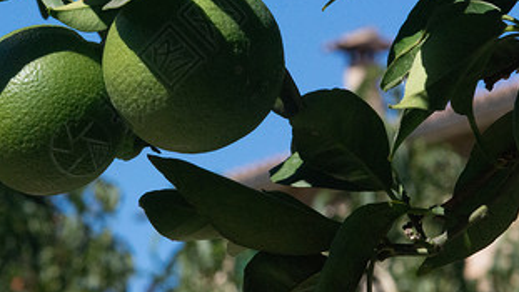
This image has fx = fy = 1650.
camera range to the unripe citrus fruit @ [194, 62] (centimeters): 63.2
